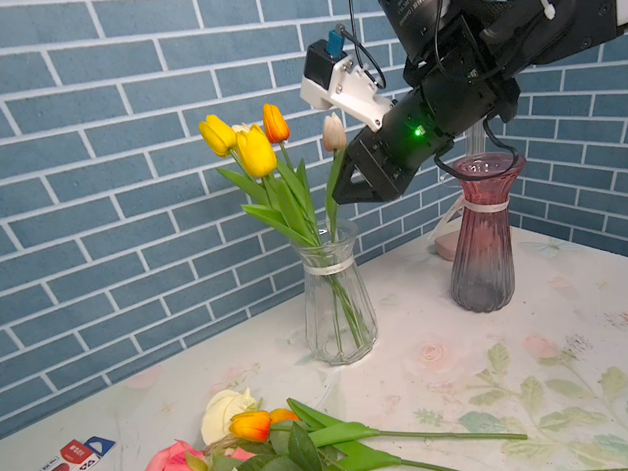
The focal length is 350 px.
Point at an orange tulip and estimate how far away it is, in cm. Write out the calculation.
Pixel: (249, 426)
Endpoints: (231, 422), (269, 428)
Size in the image = sqrt((269 - 231)**2 + (428 - 422)**2) = 38 px
True size ~ 4.2 cm
Depth = focal length * true size / size in the image = 350 * 4.2 / 38 = 38.7 cm
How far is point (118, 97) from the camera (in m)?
0.466
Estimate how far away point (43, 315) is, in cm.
49.6
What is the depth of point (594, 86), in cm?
65.0
